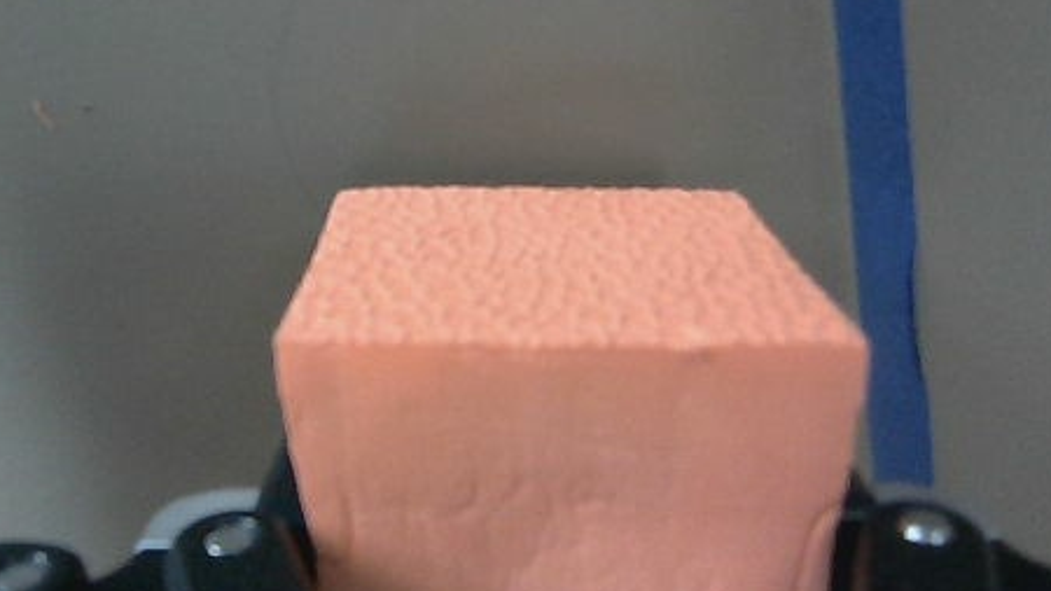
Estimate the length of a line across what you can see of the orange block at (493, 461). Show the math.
True size: about 5.5 cm
Opposite edges: (295, 461), (848, 461)
Apparent size = 848 - 295 = 553 px
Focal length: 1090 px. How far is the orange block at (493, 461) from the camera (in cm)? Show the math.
Distance from the camera = focal length * true size / apparent size = 1090 * 5.5 / 553 = 10.8 cm
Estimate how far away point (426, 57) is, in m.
0.170
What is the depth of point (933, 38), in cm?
16.5
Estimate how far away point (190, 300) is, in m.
0.182
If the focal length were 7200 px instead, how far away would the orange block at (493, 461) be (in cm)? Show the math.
Distance from the camera = focal length * true size / apparent size = 7200 * 5.5 / 553 = 71.6 cm
